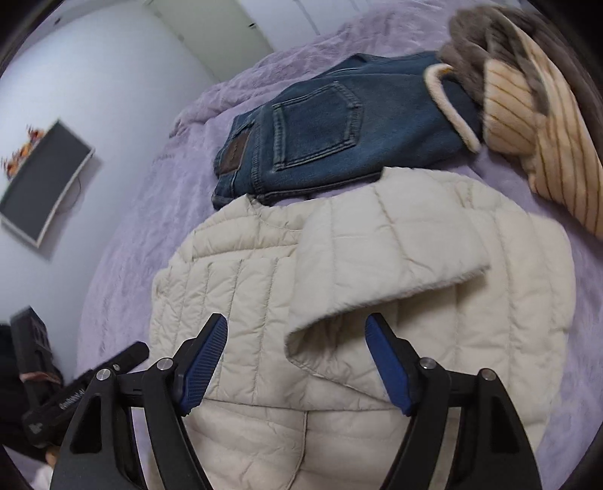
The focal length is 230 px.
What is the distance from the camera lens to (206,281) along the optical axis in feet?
0.851

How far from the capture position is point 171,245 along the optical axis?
0.393 metres

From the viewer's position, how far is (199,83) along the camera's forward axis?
169.8 centimetres

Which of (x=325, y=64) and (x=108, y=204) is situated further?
(x=108, y=204)

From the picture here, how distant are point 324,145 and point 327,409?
0.287m

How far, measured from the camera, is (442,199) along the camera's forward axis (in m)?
0.149

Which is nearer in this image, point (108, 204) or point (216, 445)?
point (216, 445)

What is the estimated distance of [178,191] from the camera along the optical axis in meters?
0.510

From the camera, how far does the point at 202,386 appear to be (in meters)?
0.078

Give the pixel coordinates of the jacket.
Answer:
(377, 264)

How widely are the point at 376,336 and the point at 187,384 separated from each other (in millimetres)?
82

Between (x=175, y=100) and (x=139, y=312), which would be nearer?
(x=139, y=312)

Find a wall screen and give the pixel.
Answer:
[45,185]

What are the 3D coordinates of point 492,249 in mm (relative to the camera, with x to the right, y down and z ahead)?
(155, -5, 134)

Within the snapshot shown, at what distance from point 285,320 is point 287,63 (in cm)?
74.7

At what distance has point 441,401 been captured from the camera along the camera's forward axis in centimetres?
5.1

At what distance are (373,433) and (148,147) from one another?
6.418 ft

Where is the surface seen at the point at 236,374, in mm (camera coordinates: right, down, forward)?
(-55, 109, 191)

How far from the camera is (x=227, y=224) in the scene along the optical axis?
0.274 m
